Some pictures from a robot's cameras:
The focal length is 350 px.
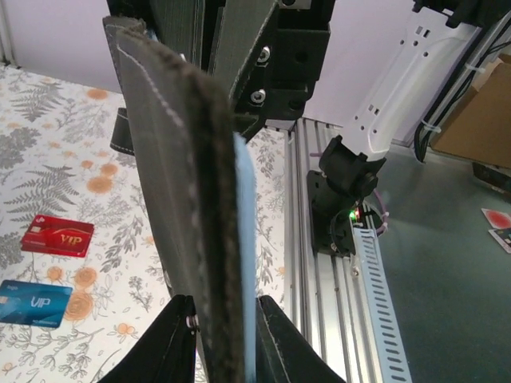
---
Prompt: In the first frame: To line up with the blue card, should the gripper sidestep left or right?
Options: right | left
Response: left

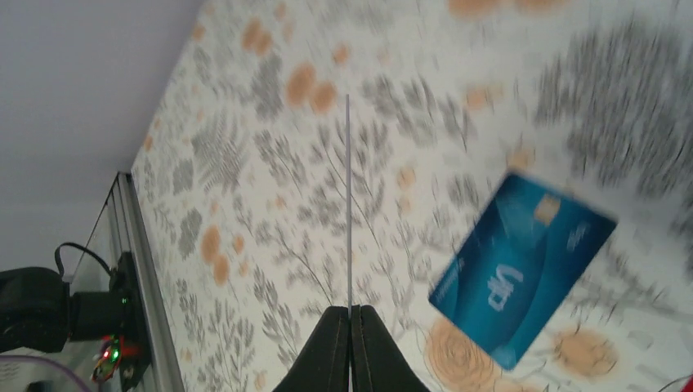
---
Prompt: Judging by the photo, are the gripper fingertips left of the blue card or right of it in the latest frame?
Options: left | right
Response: left

